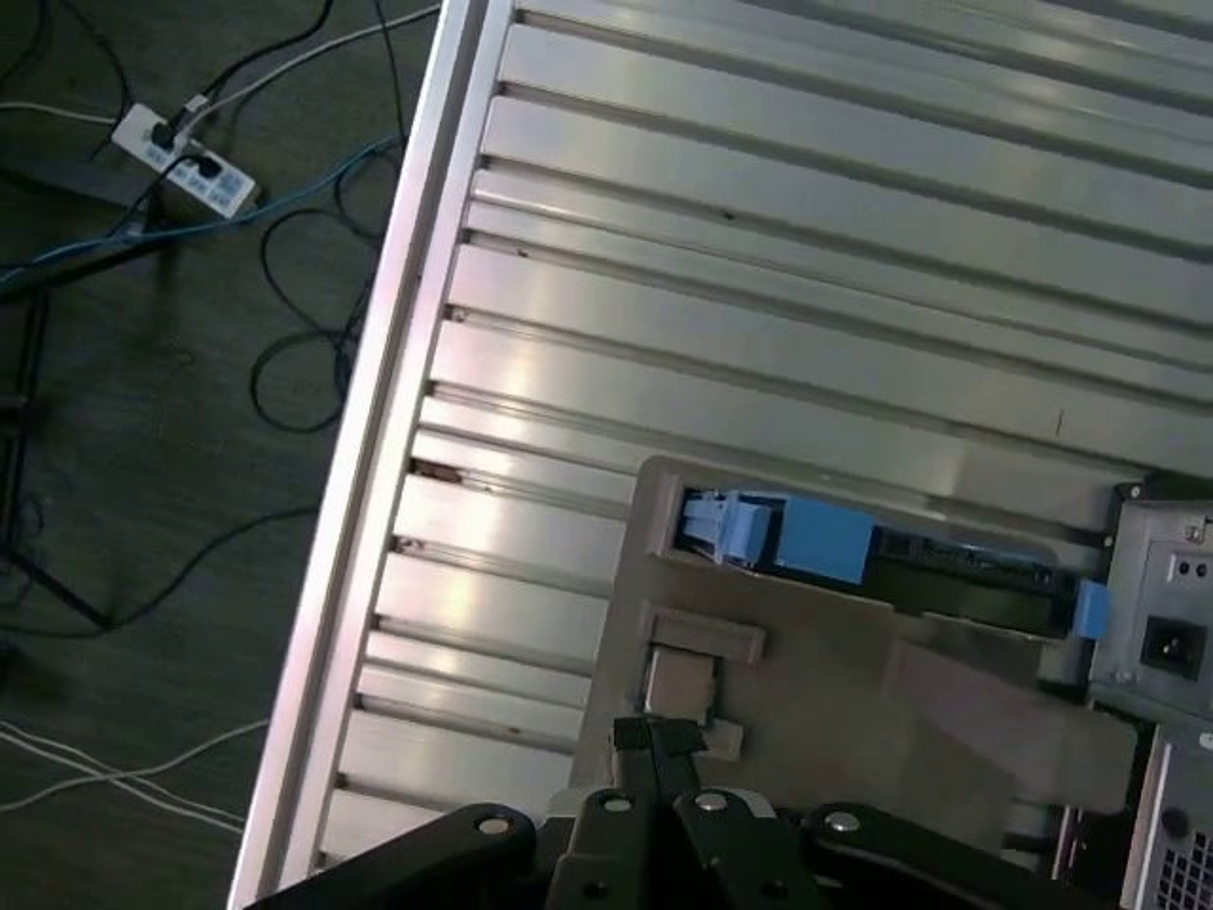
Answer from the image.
<question>I'm curious how wide the disk at (815, 543) is. Roughly is fine. Answer in a sentence.</question>
<answer>The physical width of the disk at (815, 543) comes out to 1 in.</answer>
<question>Estimate how far from the lens the disk at (815, 543) is. Roughly is fine. Answer in a sentence.</question>
<answer>In this image, the depth of the disk at (815, 543) is roughly 9 in.</answer>
<question>Which is further into the scene, the holder tray at (910, 704) or the power strip at (181, 160)? Answer in a sentence.</question>
<answer>Between the holder tray at (910, 704) and the power strip at (181, 160), the more distant from the lens is the power strip.</answer>
